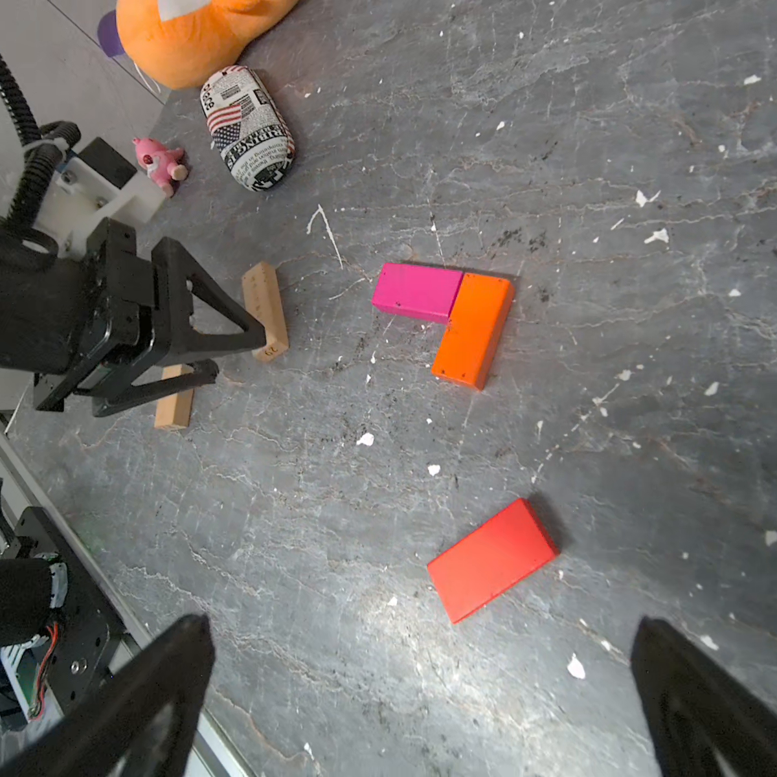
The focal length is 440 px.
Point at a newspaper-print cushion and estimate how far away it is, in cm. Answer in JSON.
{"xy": [248, 138], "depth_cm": 37.5}
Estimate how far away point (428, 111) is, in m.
0.328
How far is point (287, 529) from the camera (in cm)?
28.9
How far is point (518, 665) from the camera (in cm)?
20.8
